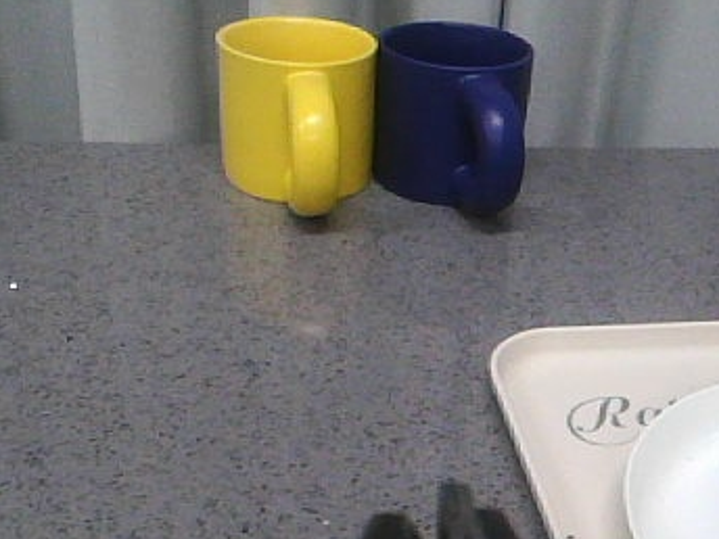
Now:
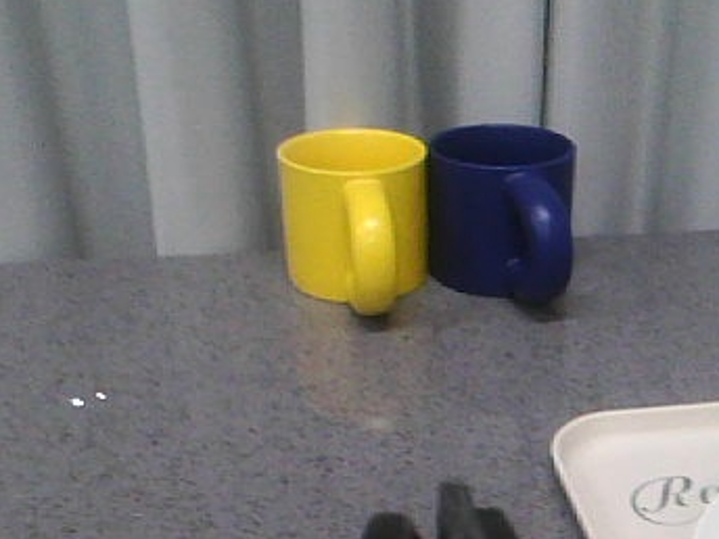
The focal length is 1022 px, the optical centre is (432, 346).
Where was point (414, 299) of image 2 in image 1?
[356, 202]
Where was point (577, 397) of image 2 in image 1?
[519, 312]
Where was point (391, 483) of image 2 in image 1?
[320, 392]
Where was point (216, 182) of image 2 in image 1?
[148, 66]
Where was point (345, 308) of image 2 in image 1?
[282, 207]
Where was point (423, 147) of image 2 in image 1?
[373, 41]
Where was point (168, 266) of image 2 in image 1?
[93, 153]
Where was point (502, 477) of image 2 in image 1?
[436, 390]
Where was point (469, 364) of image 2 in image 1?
[408, 273]
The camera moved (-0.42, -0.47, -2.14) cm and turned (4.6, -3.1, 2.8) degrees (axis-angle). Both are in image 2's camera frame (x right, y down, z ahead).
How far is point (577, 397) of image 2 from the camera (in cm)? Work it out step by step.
In image 1: (519, 312)
Lens distortion: small
Corrected for the turn = (519, 312) rotated by (-4.6, 3.1, -2.8) degrees = (575, 389)
Parallax in y = 389 - 397 = -8 px, too small to triangulate
Estimated depth ~ 50.7 cm
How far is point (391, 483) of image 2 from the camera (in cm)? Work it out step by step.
In image 1: (320, 392)
Lens distortion: small
Corrected for the turn = (320, 392) rotated by (-4.6, 3.1, -2.8) degrees = (379, 478)
Parallax in x = 379 - 391 = -12 px
Pixels from centre = 379 - 432 = -53 px
Depth = (focal length * move right - pixels from centre * move ahead) / parallax = (1022 * (-0.42) - (-53) * (-2.14)) / (-12) = (-429.24 - 113.42) / (-12) = -542.66 / (-12) = 45.2 cm
